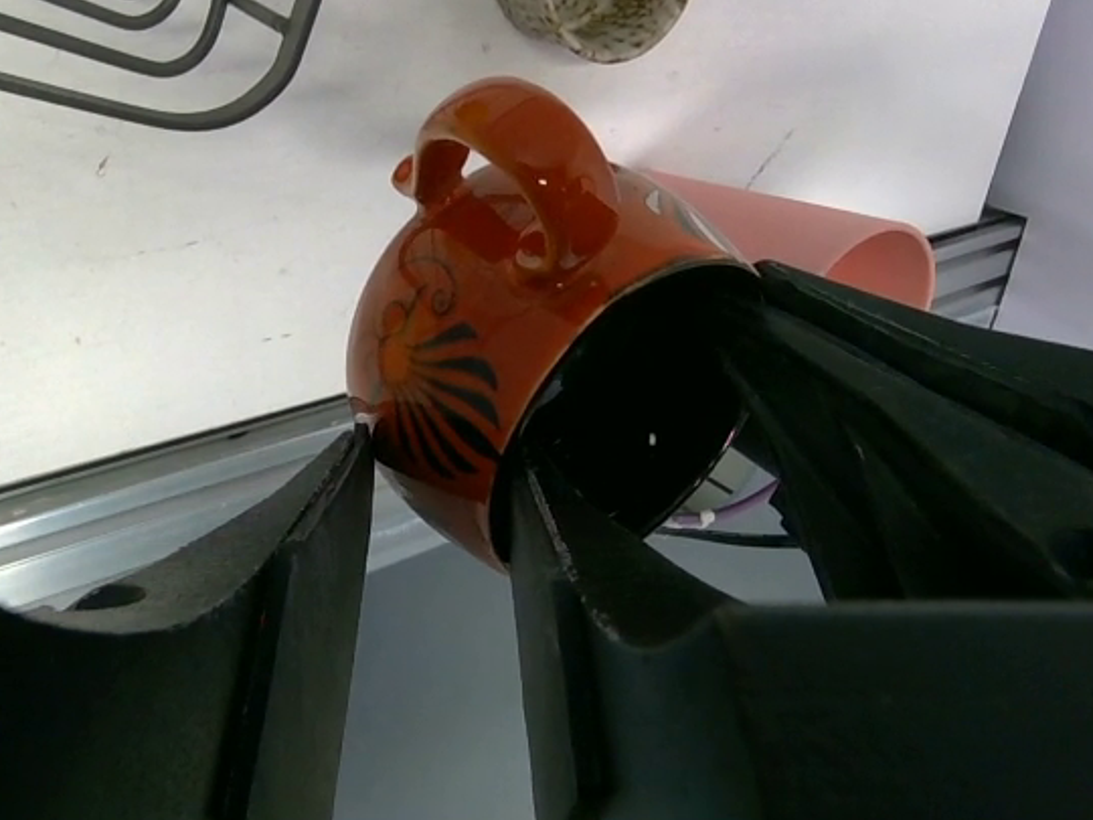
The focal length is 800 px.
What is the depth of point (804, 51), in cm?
39.3
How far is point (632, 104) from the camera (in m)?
0.353
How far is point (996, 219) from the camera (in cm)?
57.1
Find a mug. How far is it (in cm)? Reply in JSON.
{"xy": [527, 312], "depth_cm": 12.4}
